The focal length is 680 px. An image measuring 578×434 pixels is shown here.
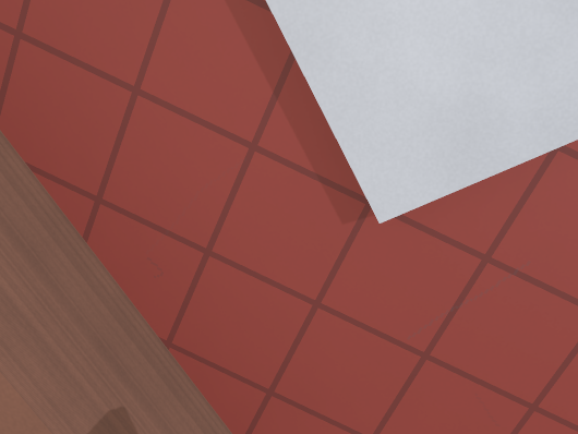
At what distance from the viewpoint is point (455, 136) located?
13.8 cm

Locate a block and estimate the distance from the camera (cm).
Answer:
(53, 339), 14.3 cm

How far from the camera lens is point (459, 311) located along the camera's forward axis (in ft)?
0.52

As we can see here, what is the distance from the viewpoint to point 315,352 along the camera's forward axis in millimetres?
169

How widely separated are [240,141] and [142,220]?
0.03 m

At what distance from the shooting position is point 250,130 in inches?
5.96

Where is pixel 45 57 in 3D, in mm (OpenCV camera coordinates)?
(-55, -36, 154)

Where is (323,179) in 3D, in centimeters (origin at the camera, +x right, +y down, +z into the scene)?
(0.8, -0.8, 15.3)

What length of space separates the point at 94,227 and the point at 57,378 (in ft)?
0.14

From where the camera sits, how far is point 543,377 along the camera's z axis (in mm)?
160

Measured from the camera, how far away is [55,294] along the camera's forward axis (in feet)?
0.49

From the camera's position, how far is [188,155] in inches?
6.15

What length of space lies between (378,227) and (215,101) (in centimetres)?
4.6

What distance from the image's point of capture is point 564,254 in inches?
5.87
